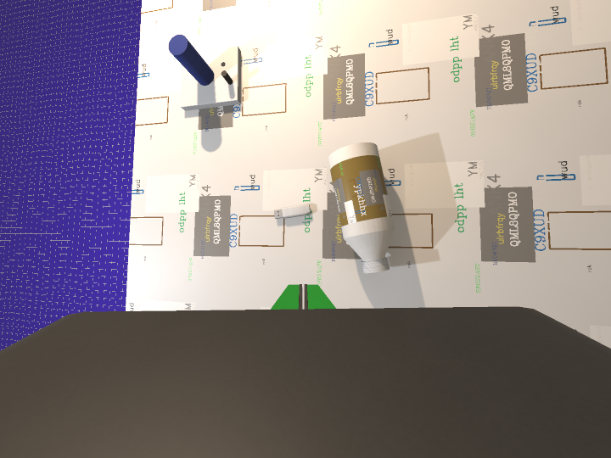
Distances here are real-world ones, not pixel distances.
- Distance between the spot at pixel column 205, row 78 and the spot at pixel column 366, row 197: 28.9 centimetres
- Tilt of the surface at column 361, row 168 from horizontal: 10°
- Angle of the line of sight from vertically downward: 11°
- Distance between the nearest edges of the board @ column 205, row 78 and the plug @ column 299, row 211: 16.8 centimetres
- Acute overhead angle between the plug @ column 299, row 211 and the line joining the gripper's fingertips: 7°
